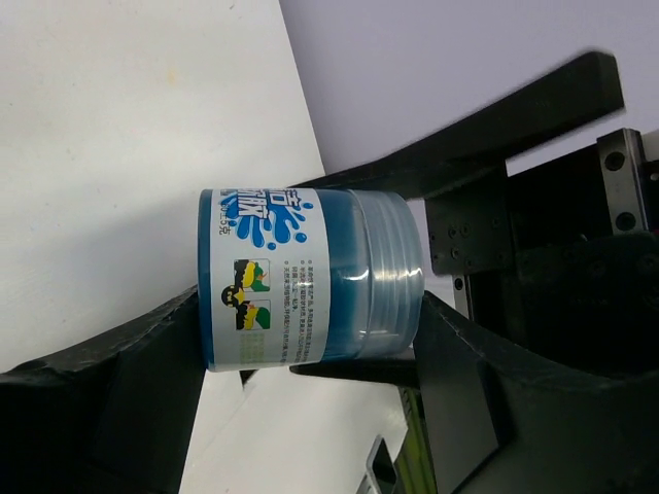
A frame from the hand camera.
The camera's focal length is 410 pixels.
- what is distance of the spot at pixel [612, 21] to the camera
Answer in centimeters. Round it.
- 51 cm
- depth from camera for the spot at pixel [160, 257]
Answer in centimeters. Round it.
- 43 cm
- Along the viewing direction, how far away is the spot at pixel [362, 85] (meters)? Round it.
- 0.69 m
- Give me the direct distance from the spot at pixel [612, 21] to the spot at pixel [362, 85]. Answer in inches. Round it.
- 14 in
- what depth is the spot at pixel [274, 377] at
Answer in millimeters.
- 590 mm
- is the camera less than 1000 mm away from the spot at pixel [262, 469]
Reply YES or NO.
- YES
